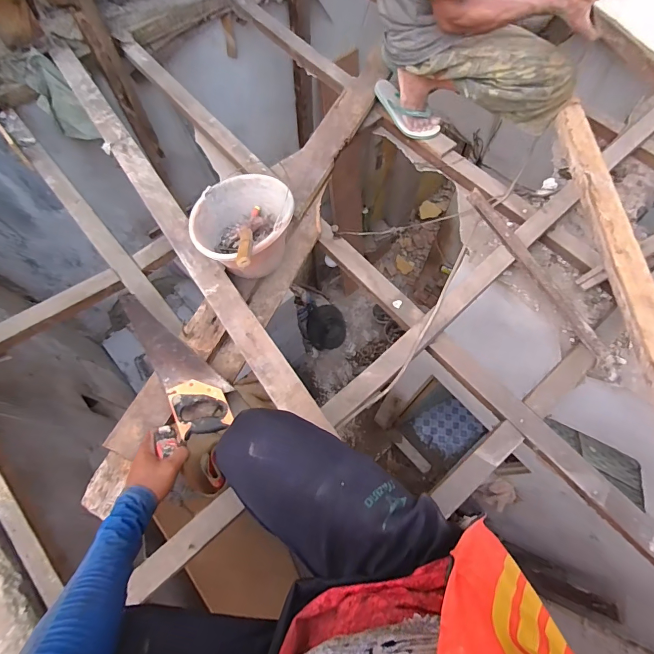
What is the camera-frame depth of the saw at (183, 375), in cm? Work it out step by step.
Opposite edges: (126, 294), (189, 437)
True span parallel to the image plane ≈ 36.0 cm
Apparent span = √((189 - 126)² + (437 - 294)²) = 156 px
Focal length ≈ 390 px
Depth = focal length × true span / apparent span = 390 × 36.0 / 156 = 90.0 cm
